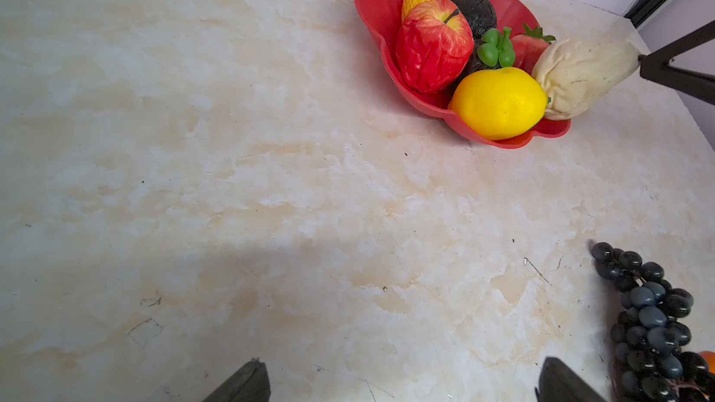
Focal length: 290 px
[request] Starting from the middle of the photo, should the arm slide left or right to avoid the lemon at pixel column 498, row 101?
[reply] left
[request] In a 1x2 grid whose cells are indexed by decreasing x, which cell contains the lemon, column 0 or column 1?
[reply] column 0
